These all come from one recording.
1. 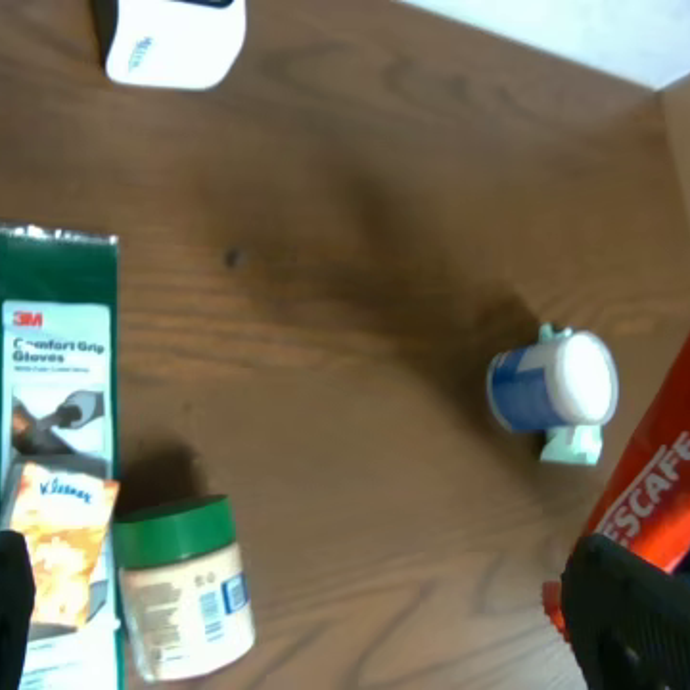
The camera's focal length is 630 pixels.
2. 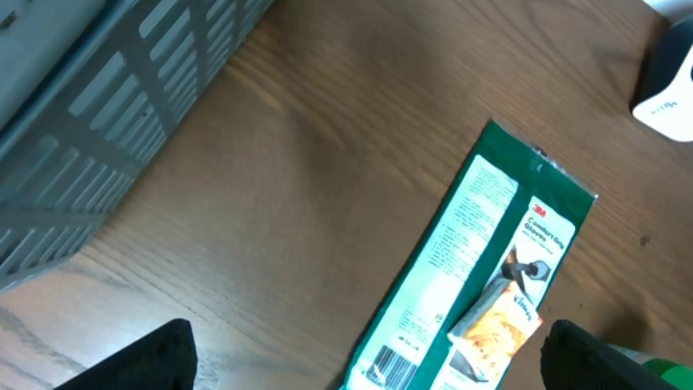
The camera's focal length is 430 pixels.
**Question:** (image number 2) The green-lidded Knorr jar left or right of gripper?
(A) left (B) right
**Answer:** B

